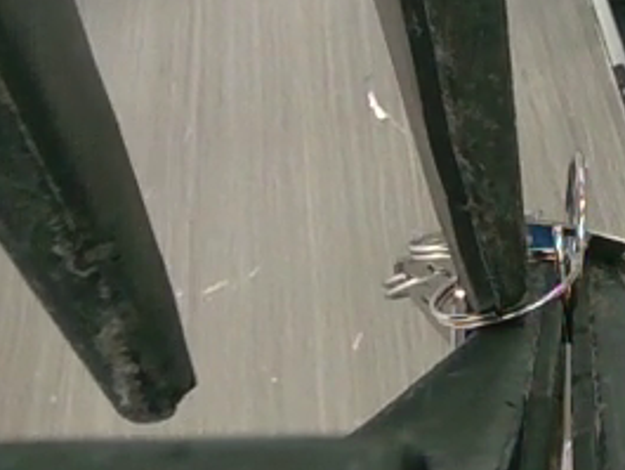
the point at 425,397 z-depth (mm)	94
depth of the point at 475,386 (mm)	95
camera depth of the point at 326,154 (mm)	661
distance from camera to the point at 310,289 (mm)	607
